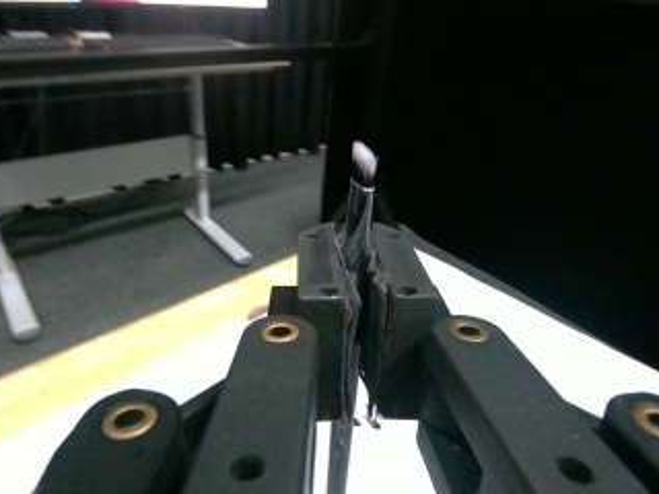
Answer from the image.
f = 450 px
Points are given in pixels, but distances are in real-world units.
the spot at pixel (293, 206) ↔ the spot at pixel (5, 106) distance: 119.8 centimeters
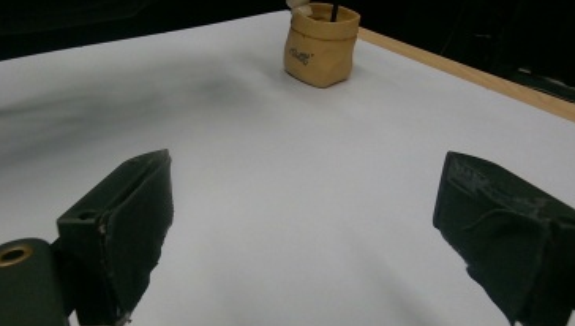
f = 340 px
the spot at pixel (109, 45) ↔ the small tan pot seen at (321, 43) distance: 32.2 centimeters
